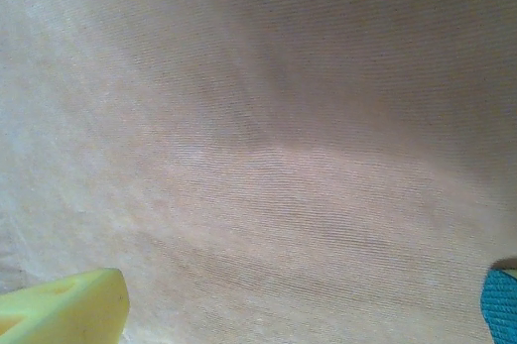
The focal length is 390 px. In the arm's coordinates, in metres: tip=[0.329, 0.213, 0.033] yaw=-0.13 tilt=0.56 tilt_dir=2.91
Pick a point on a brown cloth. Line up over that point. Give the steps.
Brown cloth: at (300, 113)
Going straight down, the gripper lands at: (359, 230)
Offset right in the picture ~ -0.019 m
Offset up in the picture ~ 0.033 m
Picture right, in the arm's axes = (cos(yaw), sin(yaw)) = (cos(-0.13), sin(-0.13)) = (0.992, -0.130)
Picture up, in the arm's axes = (-sin(yaw), cos(yaw)) = (0.130, 0.992)
Move = offset right * picture right + offset up * picture up = -0.019 * (0.992, -0.130) + 0.033 * (0.130, 0.992) = (-0.015, 0.035) m
Target = tip + move = (0.329, 0.213) + (-0.015, 0.035) = (0.314, 0.248) m
Length of the move = sqrt((-0.015)**2 + 0.035**2) = 0.038 m
Lined up already (within 0.02 m)? 0.038 >= 0.02, so no
